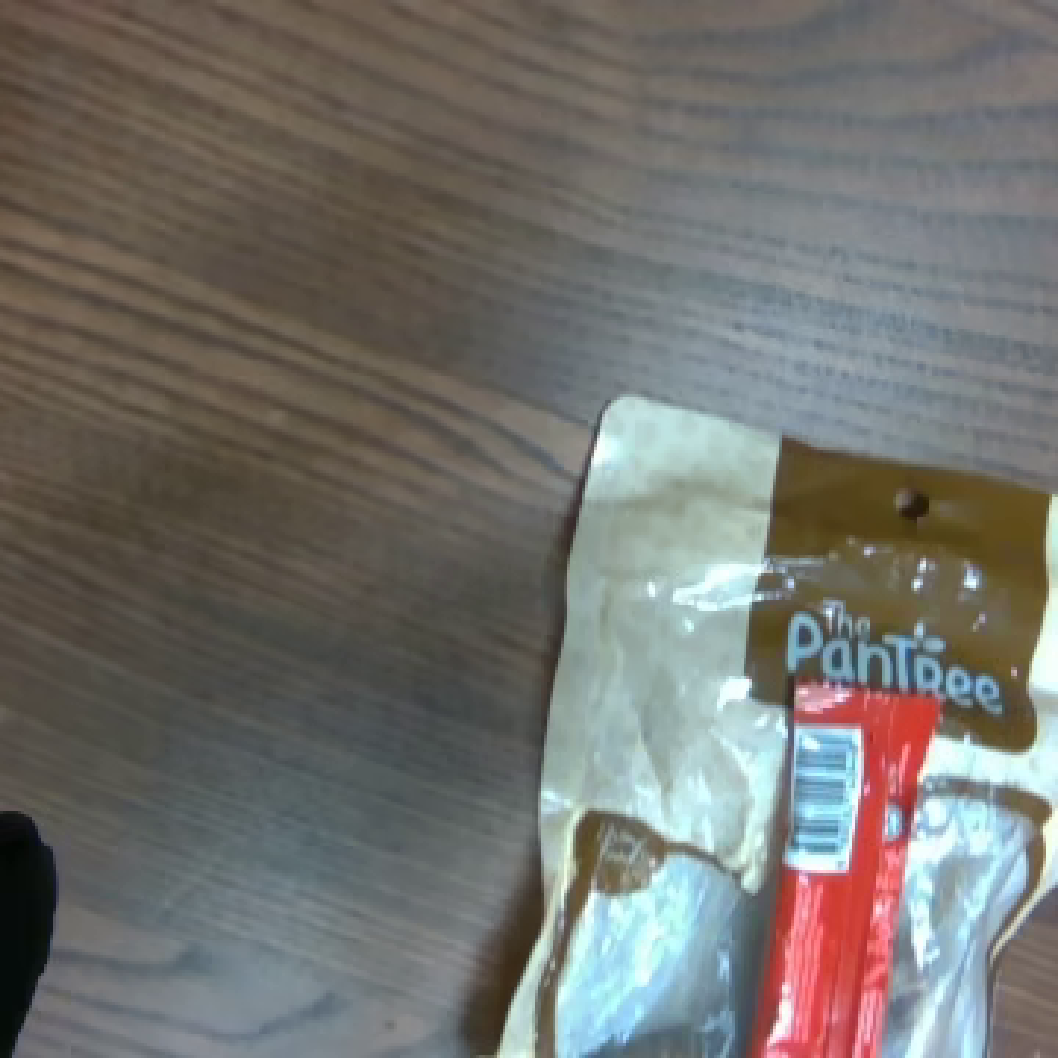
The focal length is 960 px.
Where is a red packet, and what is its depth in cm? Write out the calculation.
Pixel: (865, 730)
Endpoints: (783, 868), (899, 882)
Apparent size = √((899 - 783)² + (882 - 868)²) = 117 px
Real size ≈ 2.7 cm
Depth = focal length × real size / apparent size = 960 × 2.7 / 117 = 22.2 cm
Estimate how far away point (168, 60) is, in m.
0.22
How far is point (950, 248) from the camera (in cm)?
23.0
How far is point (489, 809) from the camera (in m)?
0.24
